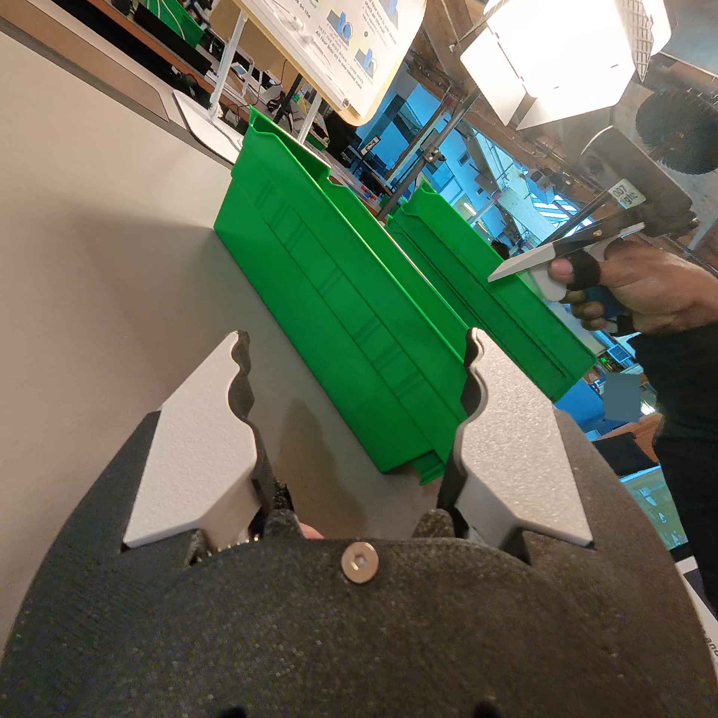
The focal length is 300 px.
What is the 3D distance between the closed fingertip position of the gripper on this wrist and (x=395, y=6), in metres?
0.638

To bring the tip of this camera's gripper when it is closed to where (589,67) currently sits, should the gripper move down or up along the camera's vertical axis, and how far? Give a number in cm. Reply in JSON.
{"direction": "up", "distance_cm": 51.3}

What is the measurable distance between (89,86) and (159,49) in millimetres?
1263

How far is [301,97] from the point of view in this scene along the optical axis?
82.86 inches

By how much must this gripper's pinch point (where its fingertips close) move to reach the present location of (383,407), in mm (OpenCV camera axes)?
(17, 49, 54)

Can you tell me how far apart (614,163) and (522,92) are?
580mm

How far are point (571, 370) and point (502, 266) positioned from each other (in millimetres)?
125

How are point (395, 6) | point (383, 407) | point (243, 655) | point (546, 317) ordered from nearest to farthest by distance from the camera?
point (243, 655), point (383, 407), point (546, 317), point (395, 6)

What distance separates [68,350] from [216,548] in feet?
0.419

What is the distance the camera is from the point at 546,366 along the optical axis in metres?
0.307

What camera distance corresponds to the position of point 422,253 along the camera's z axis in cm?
36.5

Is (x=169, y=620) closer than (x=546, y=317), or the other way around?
(x=169, y=620)

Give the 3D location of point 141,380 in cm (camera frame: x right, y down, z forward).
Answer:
(-10.6, 1.1, 14.6)

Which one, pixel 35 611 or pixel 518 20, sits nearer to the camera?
pixel 35 611

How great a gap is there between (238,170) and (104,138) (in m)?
0.121

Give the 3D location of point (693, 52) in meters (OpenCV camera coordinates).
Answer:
(1.734, -1.588, 1.559)

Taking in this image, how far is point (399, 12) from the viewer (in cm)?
48.7

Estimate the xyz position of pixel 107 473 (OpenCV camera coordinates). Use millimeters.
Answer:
(-58, 26, 69)

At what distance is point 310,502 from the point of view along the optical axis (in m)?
0.168

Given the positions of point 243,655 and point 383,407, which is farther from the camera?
point 383,407

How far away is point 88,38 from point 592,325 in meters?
0.674

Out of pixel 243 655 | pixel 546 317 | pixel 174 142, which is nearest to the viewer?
pixel 243 655

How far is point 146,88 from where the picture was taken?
385 mm

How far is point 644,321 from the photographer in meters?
0.305

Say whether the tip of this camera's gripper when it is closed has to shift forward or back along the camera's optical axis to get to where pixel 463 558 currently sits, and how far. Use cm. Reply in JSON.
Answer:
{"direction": "back", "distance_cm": 10.2}

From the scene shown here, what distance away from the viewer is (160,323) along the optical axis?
6.85 inches

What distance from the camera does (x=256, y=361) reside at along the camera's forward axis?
209 millimetres
